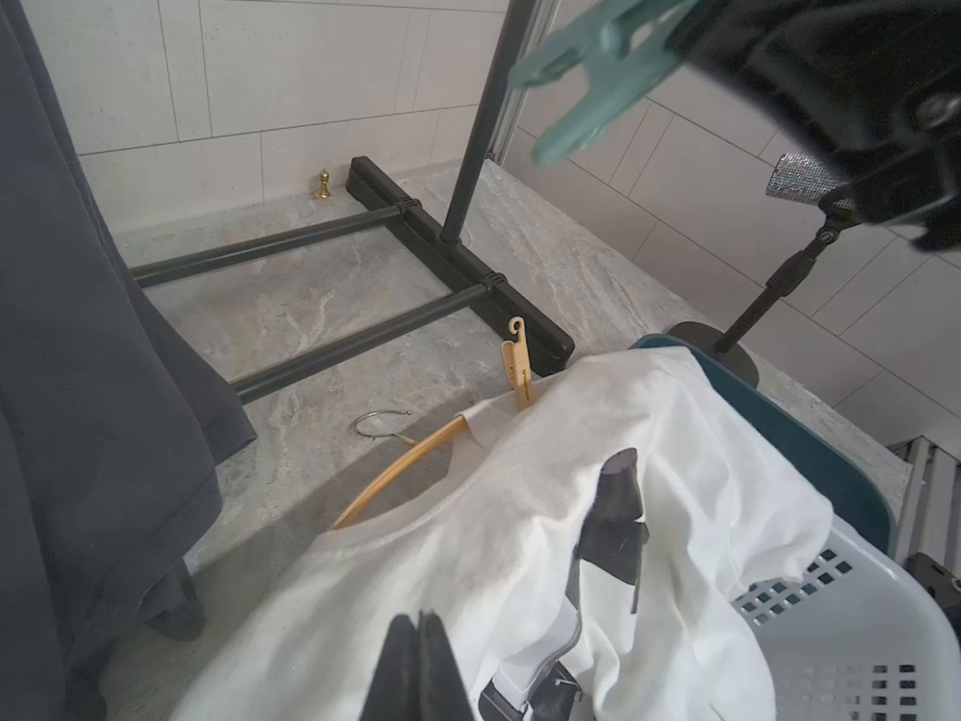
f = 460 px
Does the mint green clothespin @ (653,1) fall inside the left half of the frame? Answer in JSON.
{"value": "no"}

Would taping a card over the right half of the image leave the mint green clothespin @ (653,1) mostly uncovered? Answer in JSON.
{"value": "no"}

